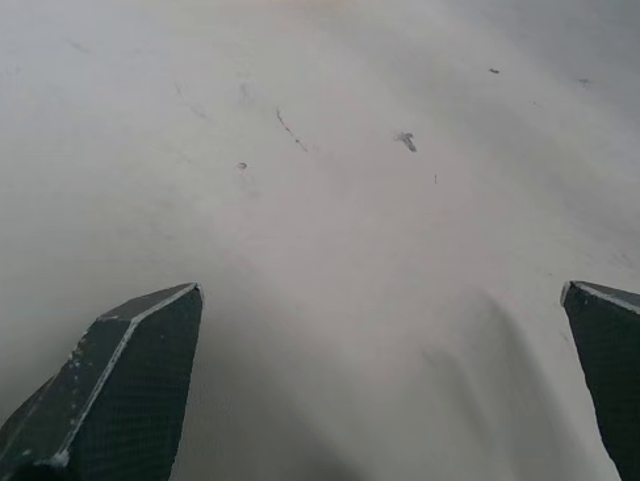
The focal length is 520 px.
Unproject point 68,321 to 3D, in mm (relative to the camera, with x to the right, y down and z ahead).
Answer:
(-50, 16, 103)

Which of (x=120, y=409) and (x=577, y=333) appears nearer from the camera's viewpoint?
(x=120, y=409)

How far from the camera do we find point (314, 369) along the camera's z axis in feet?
0.35

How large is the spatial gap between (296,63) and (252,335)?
0.348ft

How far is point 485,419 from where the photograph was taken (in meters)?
0.11

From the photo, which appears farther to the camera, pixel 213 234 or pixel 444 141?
pixel 444 141

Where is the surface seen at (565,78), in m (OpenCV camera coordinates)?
(0.105, -0.069, 0.220)

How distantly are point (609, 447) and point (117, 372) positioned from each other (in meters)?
0.08

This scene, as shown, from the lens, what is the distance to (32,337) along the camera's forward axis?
3.93 inches

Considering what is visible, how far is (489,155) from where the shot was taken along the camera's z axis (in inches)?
6.63

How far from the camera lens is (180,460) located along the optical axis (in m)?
0.09

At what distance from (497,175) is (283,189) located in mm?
70

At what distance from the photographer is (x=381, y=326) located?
0.12 meters

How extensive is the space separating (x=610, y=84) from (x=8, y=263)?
0.24 meters

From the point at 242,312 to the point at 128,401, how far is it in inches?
1.81

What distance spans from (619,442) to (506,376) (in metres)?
0.04

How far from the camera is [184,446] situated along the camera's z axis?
0.303 feet

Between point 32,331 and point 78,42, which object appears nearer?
point 32,331

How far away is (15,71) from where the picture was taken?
147 millimetres

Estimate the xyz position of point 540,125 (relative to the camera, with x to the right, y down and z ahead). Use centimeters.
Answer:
(8.1, -4.2, 18.8)

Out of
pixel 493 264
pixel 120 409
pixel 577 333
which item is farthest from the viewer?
pixel 493 264

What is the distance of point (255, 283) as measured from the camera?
0.12 metres

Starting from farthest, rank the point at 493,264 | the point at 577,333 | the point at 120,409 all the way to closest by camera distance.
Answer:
the point at 493,264 > the point at 577,333 > the point at 120,409
